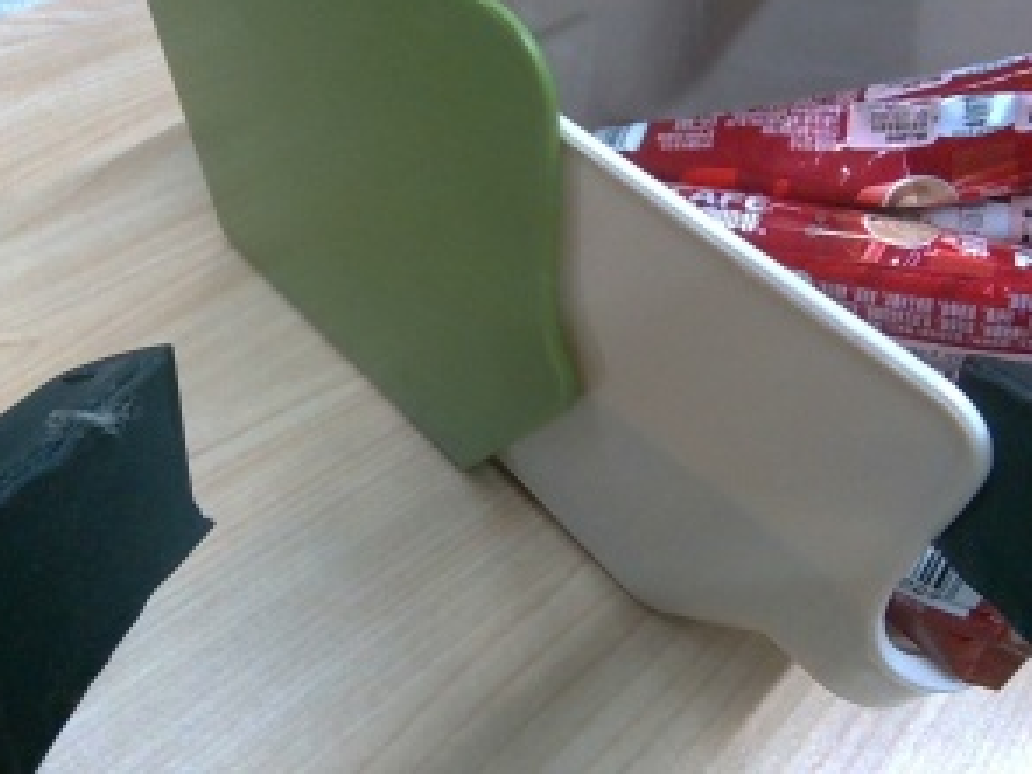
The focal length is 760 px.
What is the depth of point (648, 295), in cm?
9.9
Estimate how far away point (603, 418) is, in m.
0.14
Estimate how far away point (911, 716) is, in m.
0.17
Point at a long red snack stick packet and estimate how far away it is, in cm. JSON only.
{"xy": [935, 152], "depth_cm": 13.4}
